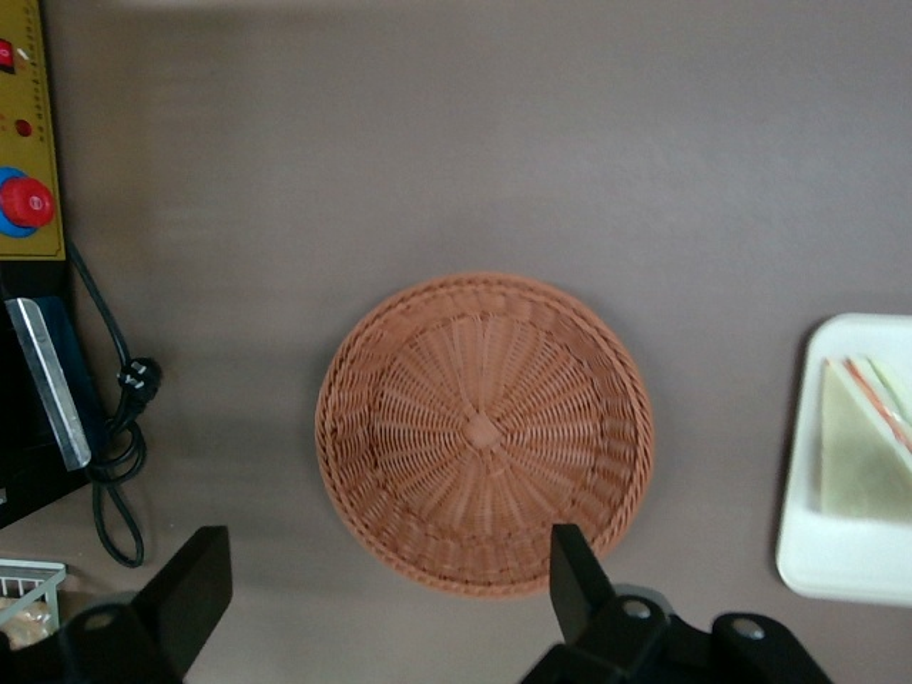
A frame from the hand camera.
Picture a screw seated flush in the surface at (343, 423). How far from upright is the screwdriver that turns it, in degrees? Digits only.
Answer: 57
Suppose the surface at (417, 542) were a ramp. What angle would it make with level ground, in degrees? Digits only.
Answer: 55
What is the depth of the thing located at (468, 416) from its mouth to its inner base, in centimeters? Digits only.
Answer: 4
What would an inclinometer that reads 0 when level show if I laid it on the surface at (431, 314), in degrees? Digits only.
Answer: 49
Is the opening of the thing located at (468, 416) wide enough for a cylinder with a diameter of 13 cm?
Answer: yep
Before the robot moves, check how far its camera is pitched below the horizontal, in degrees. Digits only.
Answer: 80
